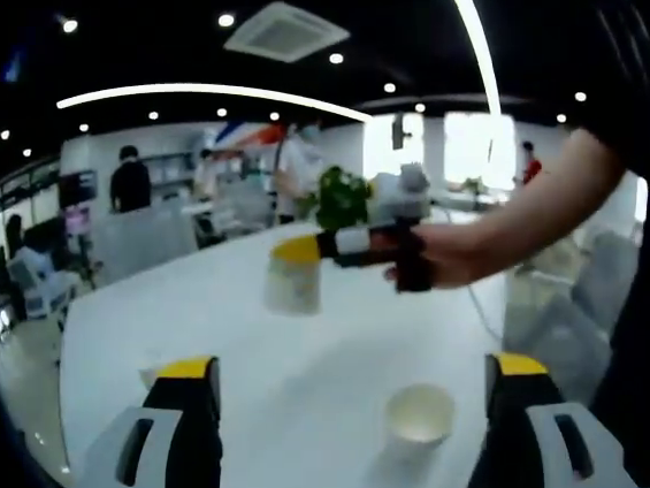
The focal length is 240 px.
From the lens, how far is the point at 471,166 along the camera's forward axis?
419.1cm

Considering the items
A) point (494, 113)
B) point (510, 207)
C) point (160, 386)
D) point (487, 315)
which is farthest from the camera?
point (494, 113)

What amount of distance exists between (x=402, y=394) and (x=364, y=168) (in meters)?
5.86

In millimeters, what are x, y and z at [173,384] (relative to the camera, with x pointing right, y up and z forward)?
(-61, -53, 70)

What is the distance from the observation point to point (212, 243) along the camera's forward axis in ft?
8.78

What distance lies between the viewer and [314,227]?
4.533 feet

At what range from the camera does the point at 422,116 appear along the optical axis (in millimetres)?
4609

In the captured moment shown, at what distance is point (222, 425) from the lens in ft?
0.85

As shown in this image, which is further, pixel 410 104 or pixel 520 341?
pixel 410 104

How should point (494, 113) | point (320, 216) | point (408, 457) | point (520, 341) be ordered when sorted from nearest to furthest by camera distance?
point (408, 457) → point (520, 341) → point (320, 216) → point (494, 113)

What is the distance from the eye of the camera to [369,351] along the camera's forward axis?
41.1 cm

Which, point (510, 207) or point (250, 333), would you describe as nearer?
point (510, 207)

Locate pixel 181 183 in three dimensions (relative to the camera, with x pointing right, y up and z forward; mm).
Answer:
(-2820, 1188, 4087)

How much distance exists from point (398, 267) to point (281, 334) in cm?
31.2

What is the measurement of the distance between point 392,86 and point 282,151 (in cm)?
329.5

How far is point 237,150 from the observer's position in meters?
4.77

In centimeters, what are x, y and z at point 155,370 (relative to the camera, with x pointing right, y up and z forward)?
(-25.4, -17.8, 26.0)

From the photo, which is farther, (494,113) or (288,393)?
(494,113)

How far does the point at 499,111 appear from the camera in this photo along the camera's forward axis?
3.53 metres

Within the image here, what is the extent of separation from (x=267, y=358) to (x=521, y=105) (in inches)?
226.49

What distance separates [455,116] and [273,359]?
217.64 inches

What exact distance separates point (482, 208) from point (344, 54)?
291.5cm

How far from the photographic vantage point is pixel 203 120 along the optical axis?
419.0 cm
